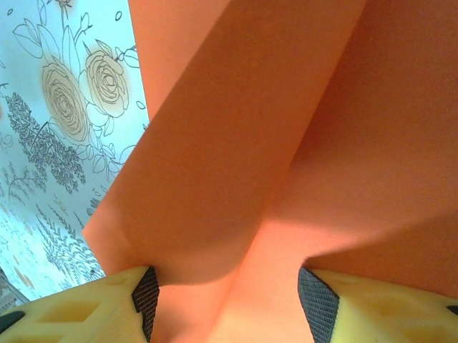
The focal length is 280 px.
Q: what move, relative to the hand itself, reaches the orange sheet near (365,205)
Roughly is fine. Say it as you would aloud.
A: right three centimetres; up three centimetres; back one centimetre
